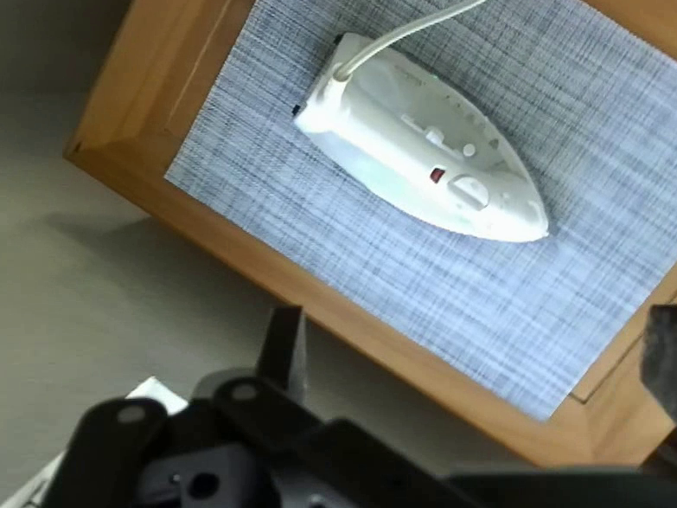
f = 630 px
1. Is point (x=290, y=89) at a shallower depth than the handle @ (x=379, y=133)? (yes/no)
No.
2. depth of point (x=223, y=34)
No need to be exact.
Around 594mm.
3. Tell me the distance from the camera to point (x=382, y=93). No need to be exact.
514mm, roughly.
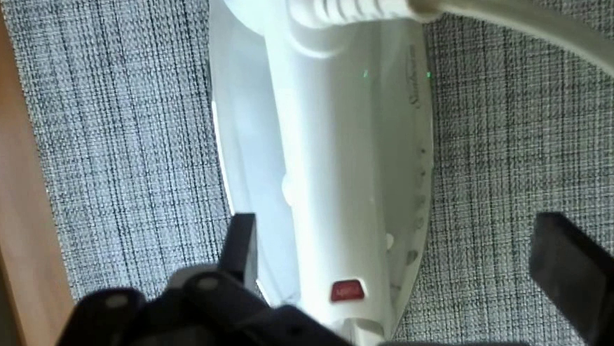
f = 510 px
4. Is point (x=54, y=162) at a shallower depth than point (x=397, y=229)? (yes/no)
No.
5. depth of point (x=479, y=337)
No need to be exact.
Around 319mm.
6. Tell me the distance from the camera to point (x=188, y=278). No need to be exact.
116mm, roughly.
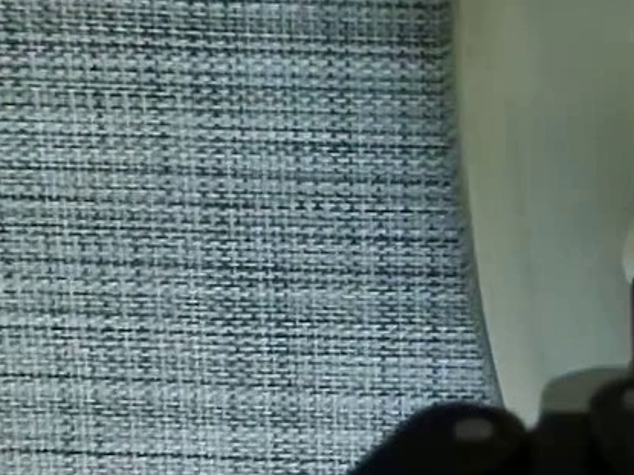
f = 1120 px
7. Is point (x=216, y=64) at a shallower depth than point (x=616, y=63)? (yes/no)
No.
8. depth of point (x=509, y=449)
No need to be exact.
Around 117mm.
9. Tell me the distance from the camera to point (x=538, y=109). No need to be exact.
207mm, roughly.
